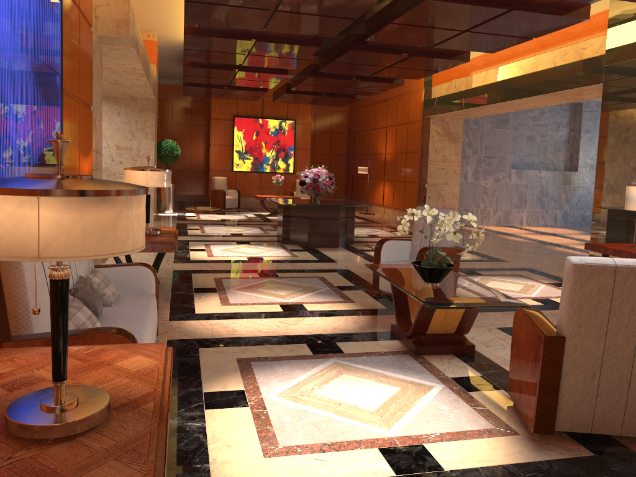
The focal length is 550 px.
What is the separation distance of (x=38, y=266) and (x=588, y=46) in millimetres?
8543

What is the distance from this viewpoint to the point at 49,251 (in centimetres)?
129

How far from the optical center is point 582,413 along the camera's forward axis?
277 centimetres

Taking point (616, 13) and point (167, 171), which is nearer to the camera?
point (167, 171)

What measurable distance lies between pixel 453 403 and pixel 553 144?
13575mm

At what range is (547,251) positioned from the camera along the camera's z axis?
9.93 meters

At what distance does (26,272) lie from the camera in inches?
95.1

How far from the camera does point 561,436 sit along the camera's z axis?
9.39ft

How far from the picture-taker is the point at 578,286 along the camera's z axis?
8.64 feet

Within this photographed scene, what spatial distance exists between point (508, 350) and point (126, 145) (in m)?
10.1

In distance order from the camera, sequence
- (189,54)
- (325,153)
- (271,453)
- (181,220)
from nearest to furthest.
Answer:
(271,453), (189,54), (181,220), (325,153)

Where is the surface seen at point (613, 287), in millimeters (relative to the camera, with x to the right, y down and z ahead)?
(1405, 340, 2618)

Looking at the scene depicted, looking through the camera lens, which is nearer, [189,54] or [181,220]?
[189,54]

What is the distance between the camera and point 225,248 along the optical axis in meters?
8.83

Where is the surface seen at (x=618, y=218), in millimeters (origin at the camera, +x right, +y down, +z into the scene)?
(4206, 34, 7708)

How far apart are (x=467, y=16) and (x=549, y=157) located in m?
9.55

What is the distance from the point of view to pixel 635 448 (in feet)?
9.10

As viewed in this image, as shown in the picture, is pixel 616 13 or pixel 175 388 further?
pixel 616 13

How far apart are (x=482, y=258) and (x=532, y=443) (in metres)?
6.27

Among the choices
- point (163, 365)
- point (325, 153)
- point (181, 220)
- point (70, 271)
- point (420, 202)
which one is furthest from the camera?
point (325, 153)

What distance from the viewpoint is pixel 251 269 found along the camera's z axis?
23.5 ft

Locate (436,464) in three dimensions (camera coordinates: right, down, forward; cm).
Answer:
(55, 115, 254)

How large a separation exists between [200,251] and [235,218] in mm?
5400
